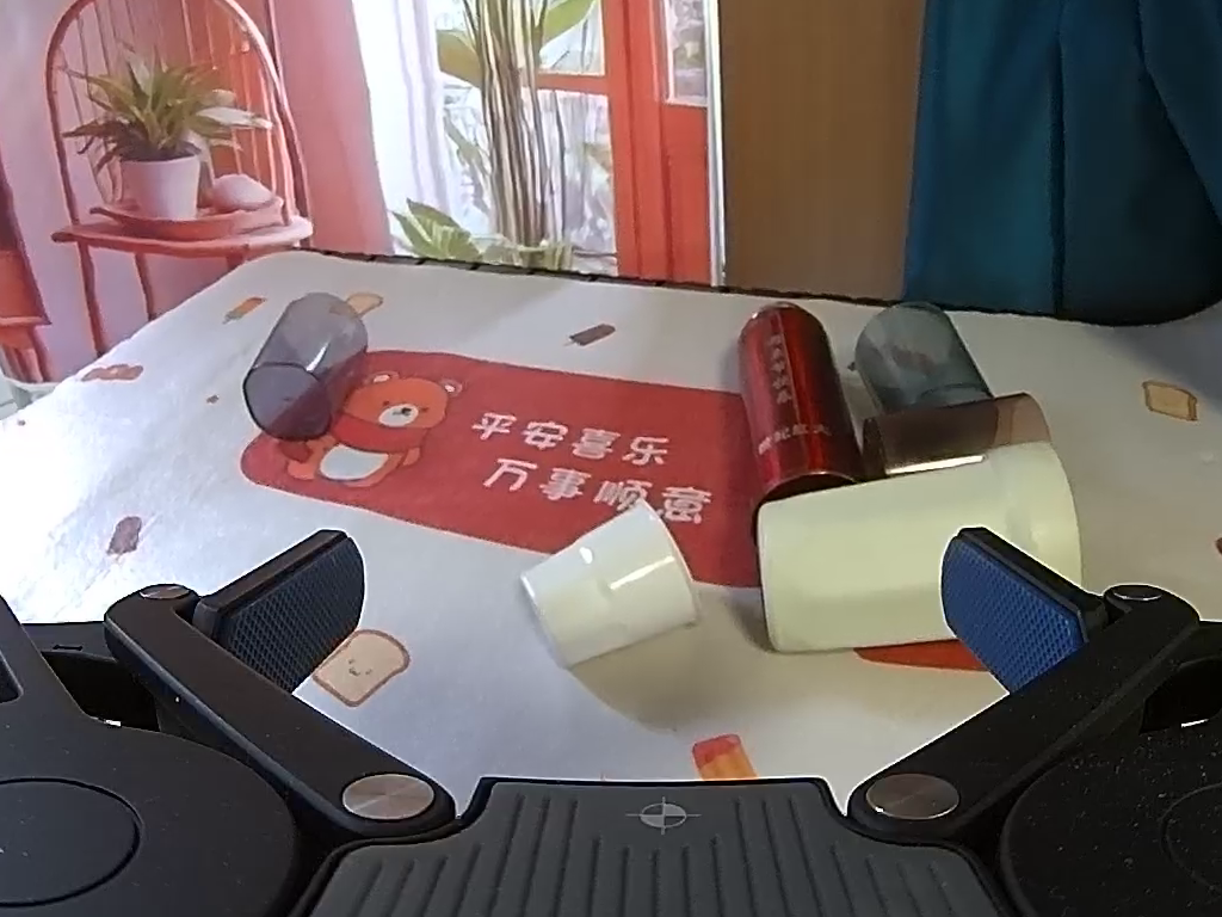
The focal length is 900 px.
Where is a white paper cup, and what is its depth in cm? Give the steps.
Location: (618, 588)
Edges: (537, 620), (680, 556)
Span in the image = √((680 − 537)² + (620 − 556)²) = 157 px
Actual span ≈ 6.9 cm
Distance from the camera = focal length × actual span ÷ span in the image = 900 × 6.9 ÷ 157 = 39.6 cm
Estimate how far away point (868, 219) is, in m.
0.767
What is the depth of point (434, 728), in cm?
36.4
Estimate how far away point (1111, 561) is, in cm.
42.2
